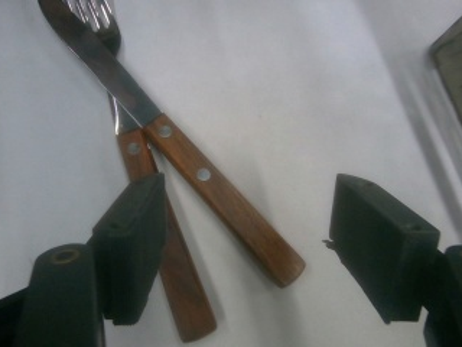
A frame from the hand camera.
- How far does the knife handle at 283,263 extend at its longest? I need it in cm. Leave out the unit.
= 10
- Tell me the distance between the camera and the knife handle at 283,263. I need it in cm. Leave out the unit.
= 14
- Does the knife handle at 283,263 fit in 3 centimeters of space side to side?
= yep
